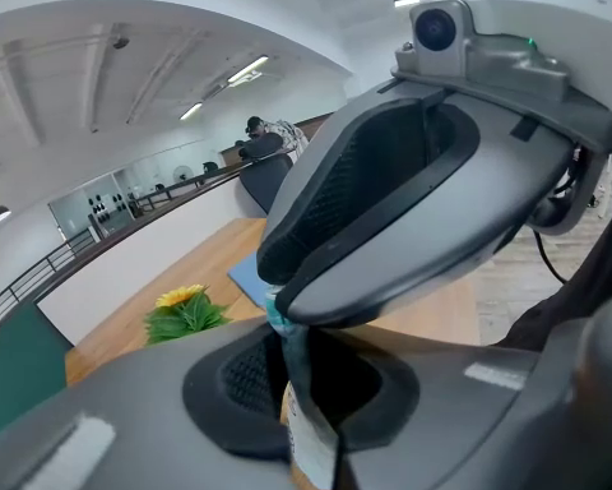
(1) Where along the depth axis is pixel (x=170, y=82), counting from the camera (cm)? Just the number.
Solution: 268.7
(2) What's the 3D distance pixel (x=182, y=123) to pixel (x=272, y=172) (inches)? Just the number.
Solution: 218.2
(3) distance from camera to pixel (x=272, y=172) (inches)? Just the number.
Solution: 44.6
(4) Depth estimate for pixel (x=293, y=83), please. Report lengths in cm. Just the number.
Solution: 356.3
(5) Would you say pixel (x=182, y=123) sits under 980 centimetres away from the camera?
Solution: Yes.
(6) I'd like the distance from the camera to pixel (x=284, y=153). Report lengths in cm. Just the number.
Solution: 125.9
